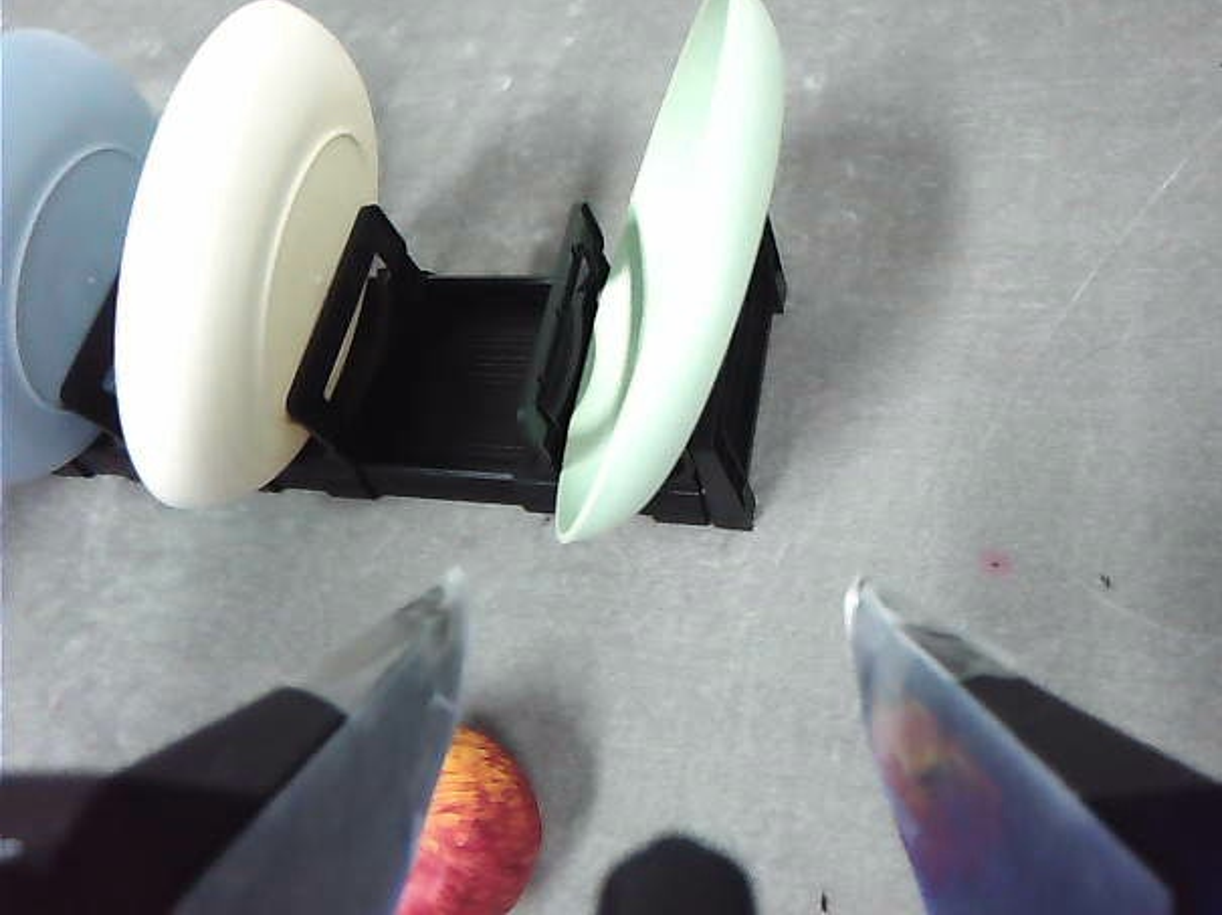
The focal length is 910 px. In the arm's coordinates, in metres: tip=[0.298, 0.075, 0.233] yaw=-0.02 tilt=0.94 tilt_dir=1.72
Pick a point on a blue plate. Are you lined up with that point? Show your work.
Blue plate: pixel (73, 116)
Where the gripper would land, going straight down: (799, 828)
Offset right in the image: about -0.253 m
Offset up in the image: about 0.243 m
Image right, in the arm's axes = (cos(yaw), sin(yaw)) = (cos(-0.02), sin(-0.02)) = (1.000, -0.020)
Image up, in the arm's axes = (-sin(yaw), cos(yaw)) = (0.020, 1.000)
Move = offset right * image right + offset up * image up = -0.253 * (1.000, -0.020) + 0.243 * (0.020, 1.000) = (-0.248, 0.248) m
Target = tip + move = (0.298, 0.075) + (-0.248, 0.248) = (0.050, 0.323) m
Distance to move = sqrt((-0.248)^2 + 0.248^2) = 0.351 m
Lined up (within 0.02 m)? 0.351 >= 0.02, so no
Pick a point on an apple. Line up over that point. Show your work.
Apple: pixel (481, 833)
Where the gripper would land, going straight down: (799, 828)
Offset right in the image: about -0.095 m
Offset up in the image: about -0.006 m
Image right, in the arm's axes = (cos(yaw), sin(yaw)) = (cos(-0.02), sin(-0.02)) = (1.000, -0.020)
Image up, in the arm's axes = (-sin(yaw), cos(yaw)) = (0.020, 1.000)
Move = offset right * image right + offset up * image up = -0.095 * (1.000, -0.020) + (-0.006) * (0.020, 1.000) = (-0.095, -0.004) m
Target = tip + move = (0.298, 0.075) + (-0.095, -0.004) = (0.203, 0.071) m
Distance to move = sqrt((-0.095)^2 + (-0.004)^2) = 0.095 m
Lined up before moving (within 0.02 m)? 0.095 >= 0.02, so no
